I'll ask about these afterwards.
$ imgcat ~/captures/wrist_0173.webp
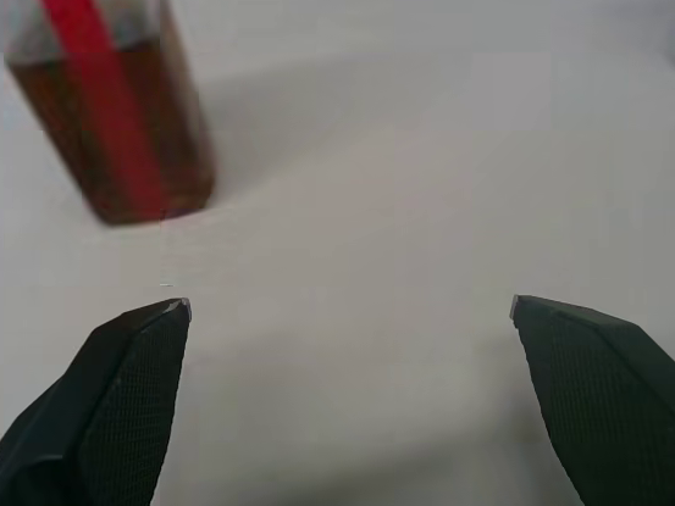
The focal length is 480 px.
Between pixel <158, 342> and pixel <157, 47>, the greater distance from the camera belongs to pixel <157, 47>.
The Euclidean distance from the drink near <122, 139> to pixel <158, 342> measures 8.7 centimetres.
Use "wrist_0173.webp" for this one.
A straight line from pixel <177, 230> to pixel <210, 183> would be 2.1 centimetres long.
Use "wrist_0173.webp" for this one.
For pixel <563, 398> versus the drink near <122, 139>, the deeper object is the drink near <122, 139>.
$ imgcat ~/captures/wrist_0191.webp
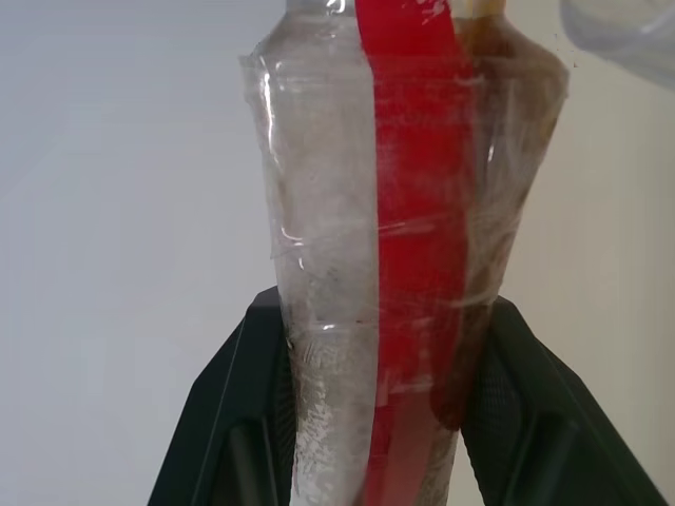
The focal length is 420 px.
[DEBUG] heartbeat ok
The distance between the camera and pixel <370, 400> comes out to 7.0 centimetres.
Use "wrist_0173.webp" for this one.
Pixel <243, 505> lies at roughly 9.3 centimetres from the camera.
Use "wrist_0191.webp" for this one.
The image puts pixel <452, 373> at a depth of 6.9 centimetres.
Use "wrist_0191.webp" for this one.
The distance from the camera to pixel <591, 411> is 6.4 centimetres.
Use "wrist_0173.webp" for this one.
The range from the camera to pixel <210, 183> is 17.5 centimetres.
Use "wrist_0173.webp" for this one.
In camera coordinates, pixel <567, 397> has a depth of 8.3 centimetres.
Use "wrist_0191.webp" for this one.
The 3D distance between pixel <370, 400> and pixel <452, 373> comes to 1.4 centimetres.
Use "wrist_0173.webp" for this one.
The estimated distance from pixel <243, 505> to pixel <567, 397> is 6.5 centimetres.
